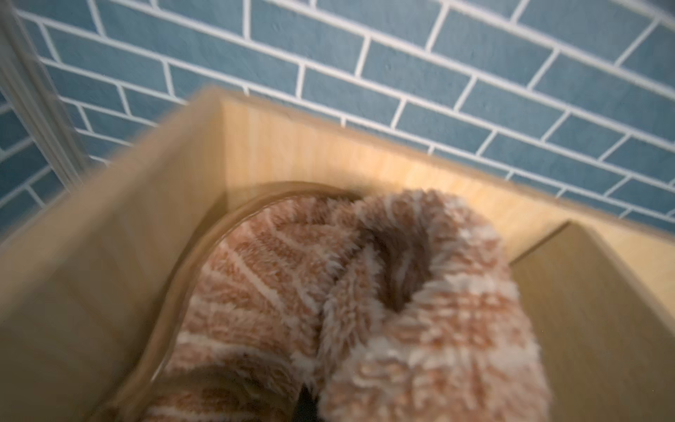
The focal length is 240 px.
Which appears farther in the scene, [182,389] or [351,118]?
[351,118]

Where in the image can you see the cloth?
(365,310)

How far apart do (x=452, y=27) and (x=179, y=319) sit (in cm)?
31.6

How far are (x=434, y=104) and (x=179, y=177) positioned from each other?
0.29 m

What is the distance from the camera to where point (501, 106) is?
0.928ft

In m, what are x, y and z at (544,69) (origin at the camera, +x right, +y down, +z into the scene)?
(0.228, -0.153, 0.253)

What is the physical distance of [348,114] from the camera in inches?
11.96

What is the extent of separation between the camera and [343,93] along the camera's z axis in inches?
11.25

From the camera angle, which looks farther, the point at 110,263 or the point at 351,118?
the point at 351,118

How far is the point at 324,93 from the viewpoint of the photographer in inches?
11.31

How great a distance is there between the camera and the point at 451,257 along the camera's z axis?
0.209 feet

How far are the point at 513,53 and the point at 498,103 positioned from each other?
0.157 ft

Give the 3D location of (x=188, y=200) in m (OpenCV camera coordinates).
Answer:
(-0.060, -0.008, 0.099)

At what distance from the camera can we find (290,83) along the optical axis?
0.28 m

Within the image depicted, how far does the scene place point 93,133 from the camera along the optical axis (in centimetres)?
33.9

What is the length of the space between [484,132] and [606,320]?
26.6 cm

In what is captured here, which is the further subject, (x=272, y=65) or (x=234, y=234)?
(x=272, y=65)

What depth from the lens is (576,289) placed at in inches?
4.50
